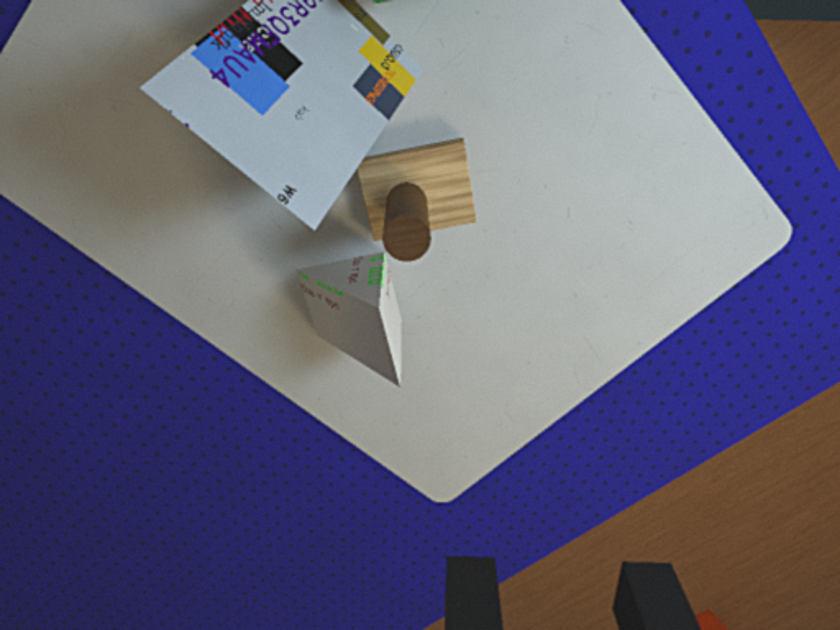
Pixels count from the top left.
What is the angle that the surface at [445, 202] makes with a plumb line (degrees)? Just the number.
90

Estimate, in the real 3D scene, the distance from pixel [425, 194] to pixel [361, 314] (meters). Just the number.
0.085

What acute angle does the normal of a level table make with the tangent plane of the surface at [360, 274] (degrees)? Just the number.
0

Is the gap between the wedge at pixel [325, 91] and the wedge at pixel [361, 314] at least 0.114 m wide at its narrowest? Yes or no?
No.

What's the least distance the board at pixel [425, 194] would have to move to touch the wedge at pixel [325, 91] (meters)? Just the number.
0.004

